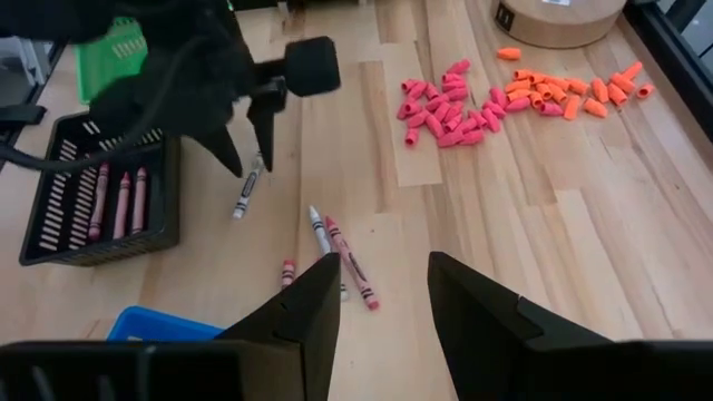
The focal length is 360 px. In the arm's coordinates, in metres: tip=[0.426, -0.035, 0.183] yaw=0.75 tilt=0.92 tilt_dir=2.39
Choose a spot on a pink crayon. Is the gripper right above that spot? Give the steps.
Pink crayon: pixel (368, 293)
Going straight down, the gripper lands at: (389, 362)
Gap right in the picture ≈ -0.014 m
Gap up in the picture ≈ 0.050 m
Picture right, in the arm's axes = (cos(yaw), sin(yaw)) = (cos(0.75), sin(0.75)) = (0.732, 0.682)
Picture up, in the arm's axes = (-sin(yaw), cos(yaw)) = (-0.682, 0.732)
Move = gap right × picture right + gap up × picture up = -0.014 × (0.732, 0.682) + 0.050 × (-0.682, 0.732) = (-0.044, 0.027) m
Goal = tip + move = (0.426, -0.035) + (-0.044, 0.027) = (0.382, -0.008) m
Length of the move = √((-0.044)² + 0.027²) = 0.052 m
Lined up (within 0.02 m)? 0.052 ≥ 0.02, so no
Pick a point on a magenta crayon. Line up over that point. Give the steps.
Magenta crayon: pixel (123, 205)
Going straight down, the gripper lands at: (389, 362)
Gap right in the picture ≈ -0.248 m
Gap up in the picture ≈ 0.140 m
Picture right, in the arm's axes = (cos(yaw), sin(yaw)) = (cos(0.75), sin(0.75)) = (0.732, 0.682)
Picture up, in the arm's axes = (-sin(yaw), cos(yaw)) = (-0.682, 0.732)
Move = gap right × picture right + gap up × picture up = -0.248 × (0.732, 0.682) + 0.140 × (-0.682, 0.732) = (-0.277, -0.067) m
Goal = tip + move = (0.426, -0.035) + (-0.277, -0.067) = (0.149, -0.102) m
Length of the move = √((-0.277)² + (-0.067)²) = 0.285 m
Lined up already (within 0.02 m)? 0.285 ≥ 0.02, so no
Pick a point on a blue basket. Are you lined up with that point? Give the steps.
Blue basket: pixel (145, 323)
Going straight down, the gripper lands at: (389, 362)
Gap right in the picture ≈ -0.166 m
Gap up in the picture ≈ 0.018 m
Picture right, in the arm's axes = (cos(yaw), sin(yaw)) = (cos(0.75), sin(0.75)) = (0.732, 0.682)
Picture up, in the arm's axes = (-sin(yaw), cos(yaw)) = (-0.682, 0.732)
Move = gap right × picture right + gap up × picture up = -0.166 × (0.732, 0.682) + 0.018 × (-0.682, 0.732) = (-0.134, -0.100) m
Goal = tip + move = (0.426, -0.035) + (-0.134, -0.100) = (0.292, -0.135) m
Length of the move = √((-0.134)² + (-0.100)²) = 0.167 m
Lined up (within 0.02 m)? 0.167 ≥ 0.02, so no
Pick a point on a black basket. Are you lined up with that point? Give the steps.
Black basket: pixel (58, 244)
Going straight down, the gripper lands at: (389, 362)
Gap right in the picture ≈ -0.277 m
Gap up in the picture ≈ 0.090 m
Picture right, in the arm's axes = (cos(yaw), sin(yaw)) = (cos(0.75), sin(0.75)) = (0.732, 0.682)
Picture up, in the arm's axes = (-sin(yaw), cos(yaw)) = (-0.682, 0.732)
Move = gap right × picture right + gap up × picture up = -0.277 × (0.732, 0.682) + 0.090 × (-0.682, 0.732) = (-0.264, -0.123) m
Goal = tip + move = (0.426, -0.035) + (-0.264, -0.123) = (0.162, -0.158) m
Length of the move = √((-0.264)² + (-0.123)²) = 0.291 m
Lined up (within 0.02 m)? 0.291 ≥ 0.02, so no
